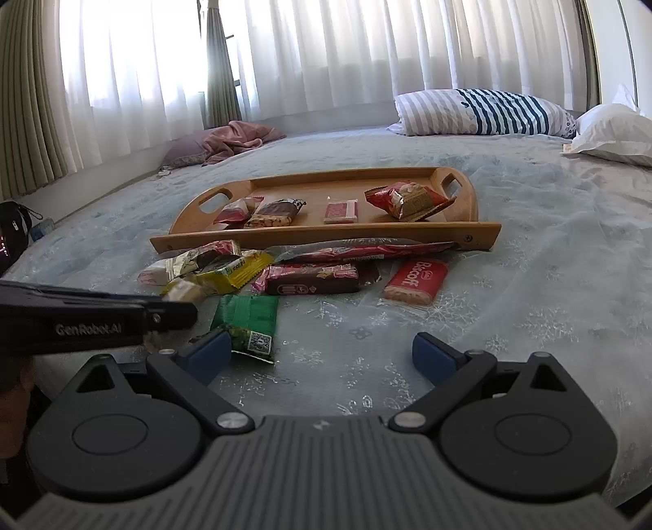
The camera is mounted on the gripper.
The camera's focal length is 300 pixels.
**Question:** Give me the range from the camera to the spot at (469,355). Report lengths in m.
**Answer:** 0.091 m

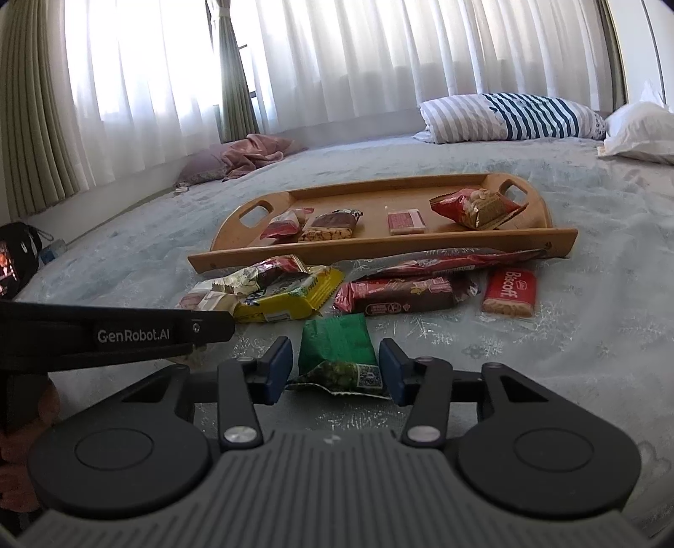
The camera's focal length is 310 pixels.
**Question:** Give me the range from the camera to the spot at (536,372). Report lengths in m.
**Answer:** 0.128 m

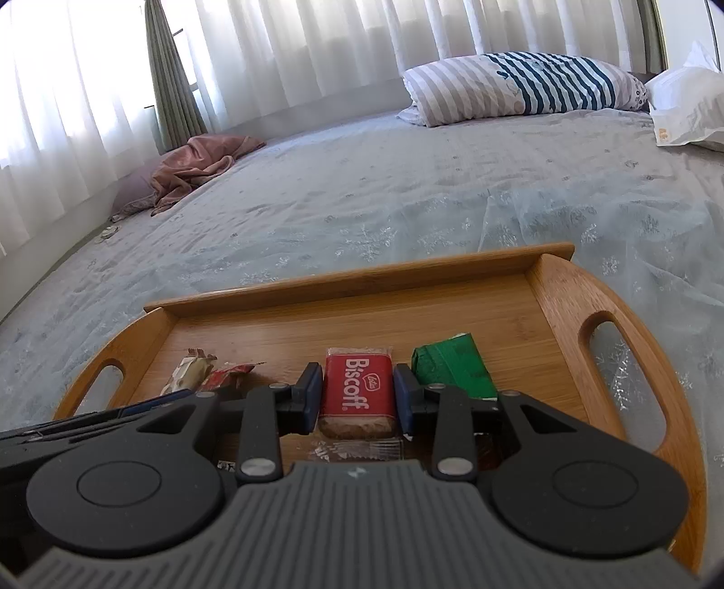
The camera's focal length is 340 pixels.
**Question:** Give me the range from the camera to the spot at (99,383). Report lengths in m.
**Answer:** 0.208 m

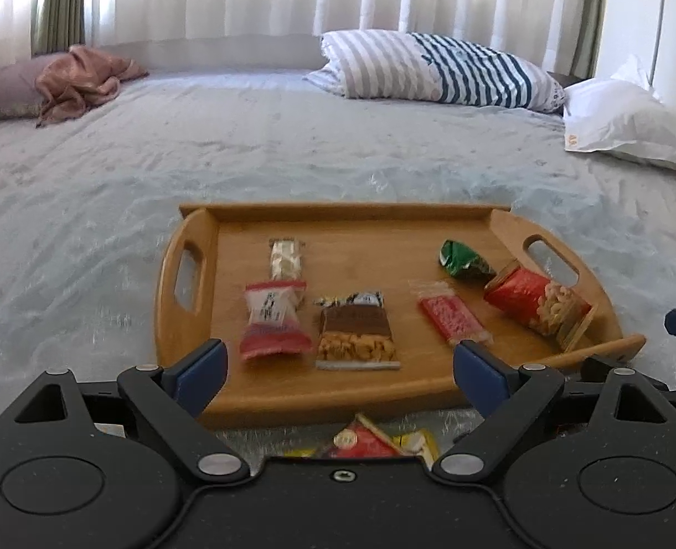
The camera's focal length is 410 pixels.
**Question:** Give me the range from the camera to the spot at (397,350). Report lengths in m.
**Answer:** 0.284 m

